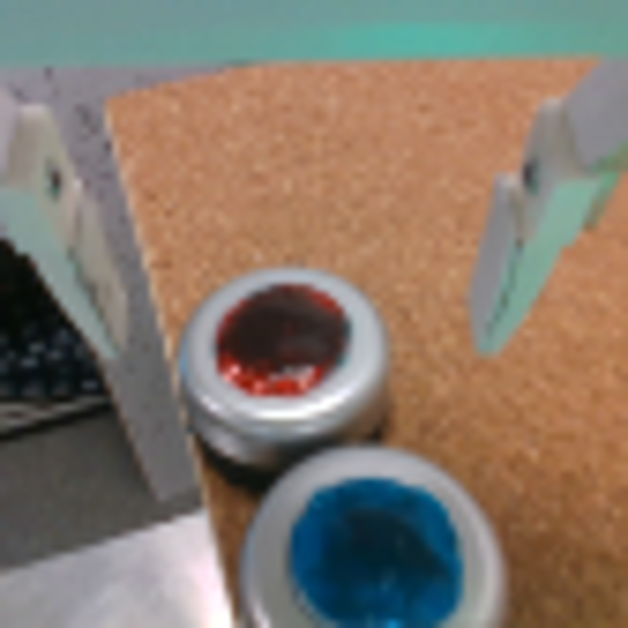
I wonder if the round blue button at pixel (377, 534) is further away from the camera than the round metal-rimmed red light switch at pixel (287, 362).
No.
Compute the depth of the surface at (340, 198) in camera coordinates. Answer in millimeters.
337
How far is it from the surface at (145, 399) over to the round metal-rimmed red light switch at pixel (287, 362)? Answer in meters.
1.230
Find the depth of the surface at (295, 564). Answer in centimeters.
18.9
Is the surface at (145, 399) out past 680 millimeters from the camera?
Yes.
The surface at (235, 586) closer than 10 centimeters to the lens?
No.
